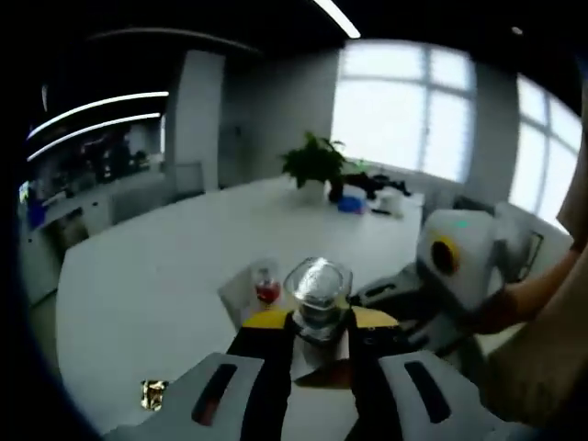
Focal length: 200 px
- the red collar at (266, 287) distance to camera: 25.8 cm.
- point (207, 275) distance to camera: 44.9 cm.
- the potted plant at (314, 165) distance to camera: 95.0 cm.
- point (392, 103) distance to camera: 173.7 cm.
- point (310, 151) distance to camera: 98.1 cm.
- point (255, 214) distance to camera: 84.3 cm.
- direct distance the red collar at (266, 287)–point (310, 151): 87.0 cm.
